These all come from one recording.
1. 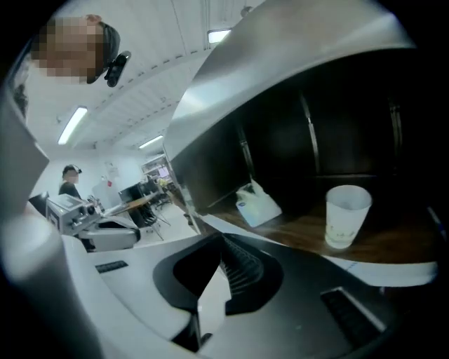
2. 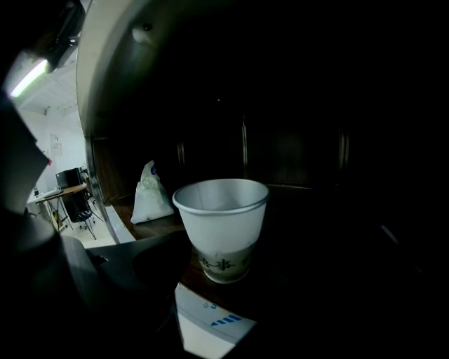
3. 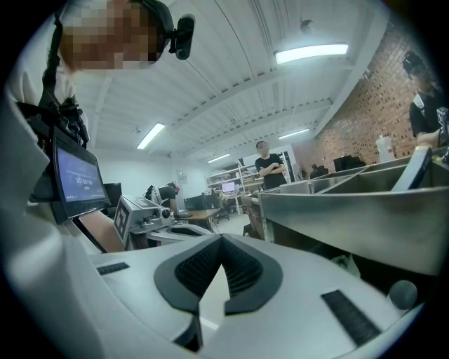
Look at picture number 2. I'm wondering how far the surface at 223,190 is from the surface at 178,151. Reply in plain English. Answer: They're about 20.5 inches apart.
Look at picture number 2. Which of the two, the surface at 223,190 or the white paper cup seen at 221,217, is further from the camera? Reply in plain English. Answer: It would be the surface at 223,190.
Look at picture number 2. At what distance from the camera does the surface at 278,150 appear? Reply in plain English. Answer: It's roughly 12.2 inches from the lens.
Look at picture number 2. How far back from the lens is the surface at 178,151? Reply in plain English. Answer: Looks like 20.8 inches.
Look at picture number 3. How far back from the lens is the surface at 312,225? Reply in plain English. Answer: That's 5.5 inches.
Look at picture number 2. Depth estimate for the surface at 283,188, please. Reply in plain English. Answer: Roughly 11.9 inches.
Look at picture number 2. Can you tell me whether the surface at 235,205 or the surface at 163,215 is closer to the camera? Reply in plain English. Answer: The surface at 235,205 is closer.
